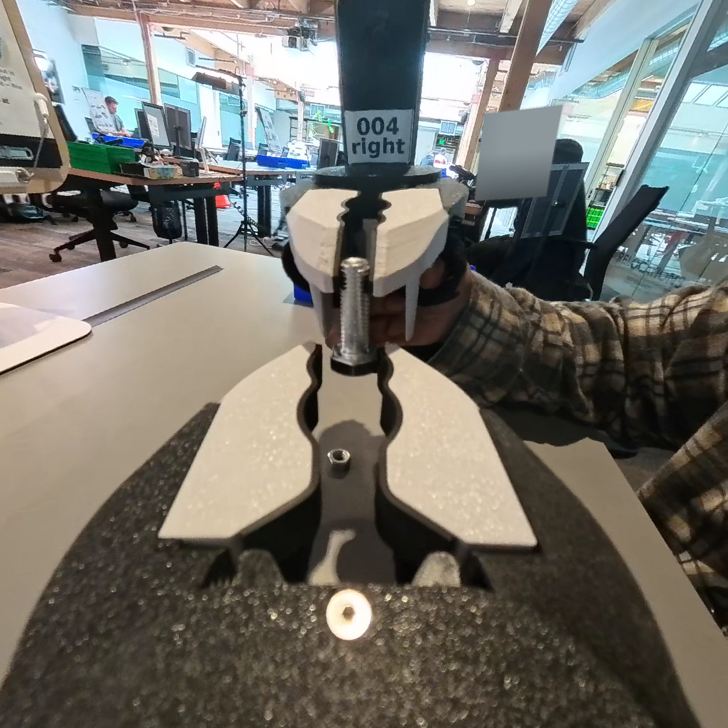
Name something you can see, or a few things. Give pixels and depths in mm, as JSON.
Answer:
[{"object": "small loose nut", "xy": [338, 457], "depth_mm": 284}, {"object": "grey table", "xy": [69, 453], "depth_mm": 249}, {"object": "silver bolt", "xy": [353, 312], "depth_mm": 113}, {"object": "white base plate", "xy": [1, 339], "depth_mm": 354}, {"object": "plaid sleeve", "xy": [614, 362], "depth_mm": 343}]

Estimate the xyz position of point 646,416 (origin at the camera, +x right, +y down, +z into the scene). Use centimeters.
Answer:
(27.5, 5.2, 35.2)

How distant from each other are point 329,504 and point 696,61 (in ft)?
14.969

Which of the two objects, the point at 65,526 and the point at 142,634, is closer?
the point at 142,634

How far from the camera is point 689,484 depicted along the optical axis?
0.295 meters

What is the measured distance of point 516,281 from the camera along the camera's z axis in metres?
1.796

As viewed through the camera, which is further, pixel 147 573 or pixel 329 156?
pixel 329 156

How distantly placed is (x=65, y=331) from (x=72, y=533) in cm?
28.3

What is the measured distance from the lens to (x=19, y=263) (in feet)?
7.981

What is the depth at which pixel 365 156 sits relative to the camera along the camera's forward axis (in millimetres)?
223

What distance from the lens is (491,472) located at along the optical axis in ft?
0.252

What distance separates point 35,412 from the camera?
10.94 inches

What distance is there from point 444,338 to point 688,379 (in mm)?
228

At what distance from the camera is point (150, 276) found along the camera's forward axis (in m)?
0.583

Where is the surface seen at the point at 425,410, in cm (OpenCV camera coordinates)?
(1.6, 1.2, 9.4)

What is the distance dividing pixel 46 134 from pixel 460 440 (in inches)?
19.79

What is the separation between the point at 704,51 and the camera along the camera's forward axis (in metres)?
2.930

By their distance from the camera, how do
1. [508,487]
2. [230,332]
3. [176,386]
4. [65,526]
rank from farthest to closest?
[230,332], [176,386], [65,526], [508,487]
